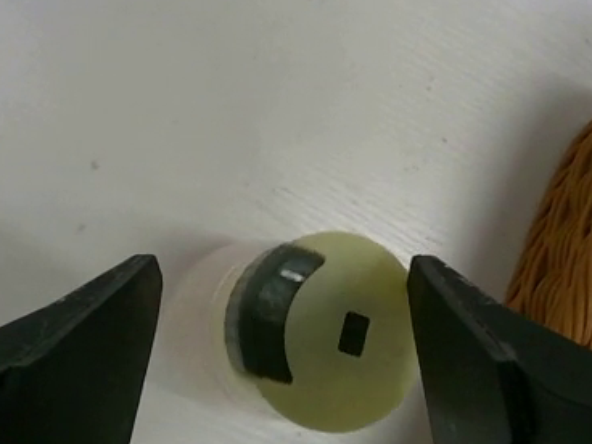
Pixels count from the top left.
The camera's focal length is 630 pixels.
(1) the depth at the yellow-capped bottle seen at (x=337, y=337)?
Solution: 150 mm.
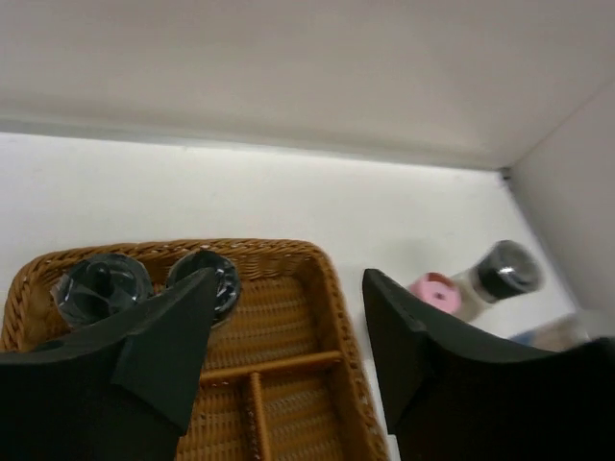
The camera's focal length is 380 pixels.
(2) the depth at the dark-capped bottle seen at (x=504, y=272)?
Solution: 390 mm.
